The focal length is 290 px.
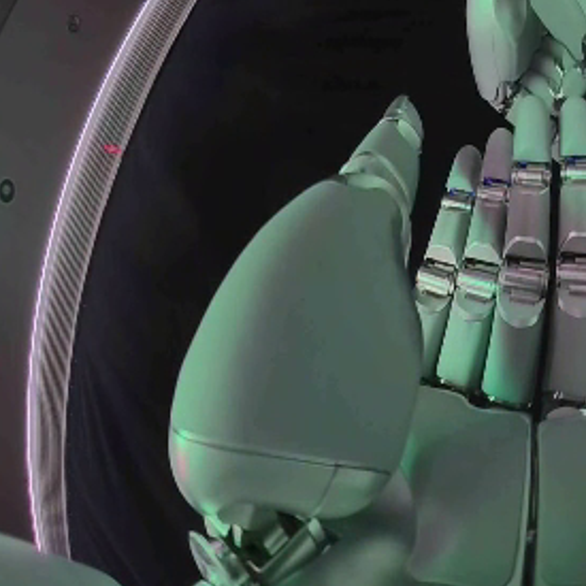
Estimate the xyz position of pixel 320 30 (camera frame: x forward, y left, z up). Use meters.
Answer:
(0.707, -0.048, 0.614)

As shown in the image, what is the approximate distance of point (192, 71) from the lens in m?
0.995

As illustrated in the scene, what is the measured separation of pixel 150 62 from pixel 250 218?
974 mm

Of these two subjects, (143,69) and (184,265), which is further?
(143,69)

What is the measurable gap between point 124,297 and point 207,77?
0.671 metres

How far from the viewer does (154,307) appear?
849 millimetres

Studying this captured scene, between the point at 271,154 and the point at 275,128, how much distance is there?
0.063 metres

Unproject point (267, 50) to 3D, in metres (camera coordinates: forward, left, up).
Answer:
(0.803, 0.118, 0.611)

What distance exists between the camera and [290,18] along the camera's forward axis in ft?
2.568

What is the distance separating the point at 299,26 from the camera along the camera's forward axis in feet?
2.475

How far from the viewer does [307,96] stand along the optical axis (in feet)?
2.253

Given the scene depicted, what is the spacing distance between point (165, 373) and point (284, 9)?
39.24 inches

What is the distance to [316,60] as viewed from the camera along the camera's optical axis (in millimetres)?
693

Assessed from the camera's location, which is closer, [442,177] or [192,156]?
[442,177]

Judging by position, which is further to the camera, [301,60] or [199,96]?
[199,96]

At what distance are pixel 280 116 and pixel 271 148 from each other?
0.080m

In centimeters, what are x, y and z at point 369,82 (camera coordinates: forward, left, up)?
(60.1, -17.1, 40.9)

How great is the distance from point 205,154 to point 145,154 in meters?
0.370

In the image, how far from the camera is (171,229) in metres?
0.863

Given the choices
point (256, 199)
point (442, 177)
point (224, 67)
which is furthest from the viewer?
point (224, 67)

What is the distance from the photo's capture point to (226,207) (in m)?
0.760

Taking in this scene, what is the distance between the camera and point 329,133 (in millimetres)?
637

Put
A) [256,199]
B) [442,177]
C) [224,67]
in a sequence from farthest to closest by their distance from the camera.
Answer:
[224,67]
[256,199]
[442,177]
